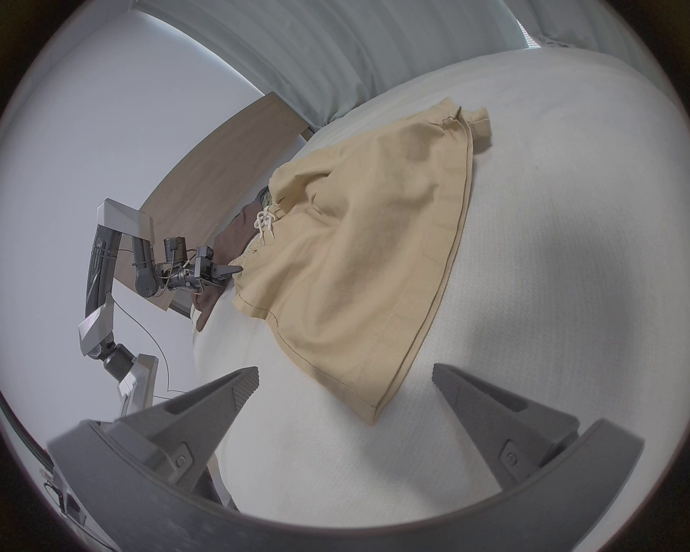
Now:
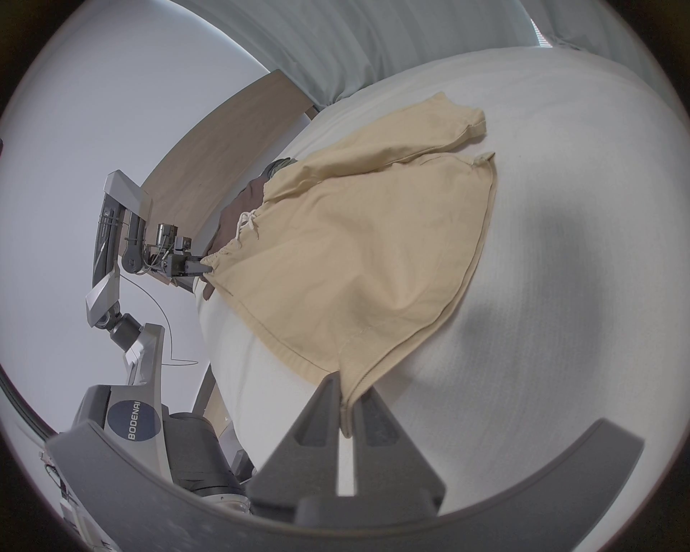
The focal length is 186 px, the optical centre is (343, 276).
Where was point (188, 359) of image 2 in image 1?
[188, 385]
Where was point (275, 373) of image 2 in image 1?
[256, 431]
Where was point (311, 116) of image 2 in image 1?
[306, 138]
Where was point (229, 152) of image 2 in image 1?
[225, 176]
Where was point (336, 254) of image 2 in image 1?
[315, 302]
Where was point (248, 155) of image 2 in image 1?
[244, 179]
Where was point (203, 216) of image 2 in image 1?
[200, 241]
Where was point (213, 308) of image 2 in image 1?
[204, 341]
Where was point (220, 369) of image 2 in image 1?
hidden
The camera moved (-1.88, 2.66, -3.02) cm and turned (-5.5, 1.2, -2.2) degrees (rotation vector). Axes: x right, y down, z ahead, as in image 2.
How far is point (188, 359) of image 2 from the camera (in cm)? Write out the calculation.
In image 1: (188, 385)
Lens distortion: too large to triangulate
Depth: about 87.7 cm
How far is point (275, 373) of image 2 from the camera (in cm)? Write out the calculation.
In image 1: (256, 431)
Lens distortion: too large to triangulate
Depth: about 17.5 cm
